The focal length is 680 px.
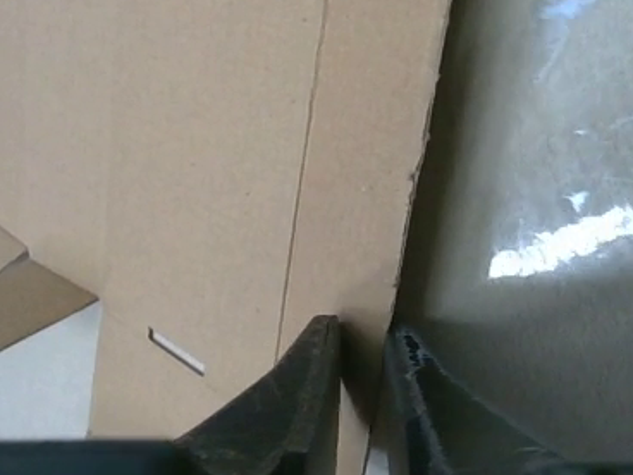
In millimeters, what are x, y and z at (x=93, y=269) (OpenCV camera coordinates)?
(-74, 11, 230)

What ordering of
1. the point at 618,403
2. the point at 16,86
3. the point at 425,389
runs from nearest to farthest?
1. the point at 425,389
2. the point at 618,403
3. the point at 16,86

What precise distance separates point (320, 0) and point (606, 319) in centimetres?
8.8

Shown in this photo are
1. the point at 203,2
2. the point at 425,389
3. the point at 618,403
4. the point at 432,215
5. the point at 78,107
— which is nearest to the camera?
the point at 425,389

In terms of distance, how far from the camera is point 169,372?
8.19 inches

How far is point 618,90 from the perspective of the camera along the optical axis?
11.3 cm

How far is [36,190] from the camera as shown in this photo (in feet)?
0.823

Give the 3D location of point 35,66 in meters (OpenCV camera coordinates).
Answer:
(-0.095, -0.058, 0.237)

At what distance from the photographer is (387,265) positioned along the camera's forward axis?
5.63 inches

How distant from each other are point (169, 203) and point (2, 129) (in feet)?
0.347

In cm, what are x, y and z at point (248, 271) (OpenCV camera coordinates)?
(-1.7, 0.9, 17.4)

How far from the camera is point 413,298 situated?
15.0 centimetres

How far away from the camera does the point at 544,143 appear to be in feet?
0.407

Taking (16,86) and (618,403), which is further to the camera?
(16,86)

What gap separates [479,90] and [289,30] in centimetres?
4.7

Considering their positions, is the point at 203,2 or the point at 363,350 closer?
the point at 363,350

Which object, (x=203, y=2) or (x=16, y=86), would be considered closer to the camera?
(x=203, y=2)

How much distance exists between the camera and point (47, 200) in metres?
0.247

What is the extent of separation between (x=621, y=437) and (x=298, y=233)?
0.081 meters

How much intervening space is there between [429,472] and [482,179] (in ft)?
0.265

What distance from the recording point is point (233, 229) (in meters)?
0.176

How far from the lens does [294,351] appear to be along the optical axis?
11.8 centimetres

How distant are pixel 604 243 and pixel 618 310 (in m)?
0.012
